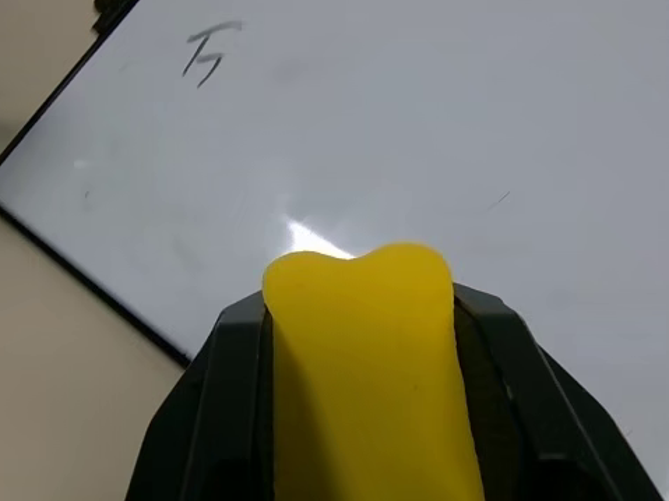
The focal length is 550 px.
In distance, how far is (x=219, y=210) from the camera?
0.568 feet

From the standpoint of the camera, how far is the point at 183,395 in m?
0.070

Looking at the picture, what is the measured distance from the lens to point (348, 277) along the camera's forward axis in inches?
3.73

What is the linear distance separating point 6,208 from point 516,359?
198 millimetres

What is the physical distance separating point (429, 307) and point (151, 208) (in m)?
0.119

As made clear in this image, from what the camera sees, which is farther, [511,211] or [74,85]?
[74,85]

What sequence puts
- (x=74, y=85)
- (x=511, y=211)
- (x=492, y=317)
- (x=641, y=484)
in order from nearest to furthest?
(x=641, y=484) < (x=492, y=317) < (x=511, y=211) < (x=74, y=85)

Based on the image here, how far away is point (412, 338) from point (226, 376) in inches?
1.24

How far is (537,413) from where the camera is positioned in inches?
2.59

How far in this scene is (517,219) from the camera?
0.148m

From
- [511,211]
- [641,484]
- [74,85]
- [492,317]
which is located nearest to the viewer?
[641,484]

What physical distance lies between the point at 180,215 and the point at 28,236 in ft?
0.206

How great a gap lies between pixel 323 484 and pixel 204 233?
0.106 meters

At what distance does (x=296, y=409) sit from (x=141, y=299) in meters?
0.100

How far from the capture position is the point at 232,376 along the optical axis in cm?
7.0

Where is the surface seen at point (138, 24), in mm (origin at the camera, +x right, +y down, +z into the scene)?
(-81, -93, 223)

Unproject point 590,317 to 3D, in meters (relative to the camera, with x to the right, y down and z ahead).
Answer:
(0.060, 0.016, 0.132)

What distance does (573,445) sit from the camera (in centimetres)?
6.3

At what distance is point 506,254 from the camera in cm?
14.4

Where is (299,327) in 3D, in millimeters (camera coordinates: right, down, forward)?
(-6, 13, 90)

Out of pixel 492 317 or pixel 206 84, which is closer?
pixel 492 317

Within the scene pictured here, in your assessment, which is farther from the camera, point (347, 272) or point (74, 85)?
point (74, 85)

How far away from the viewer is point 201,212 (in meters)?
0.174
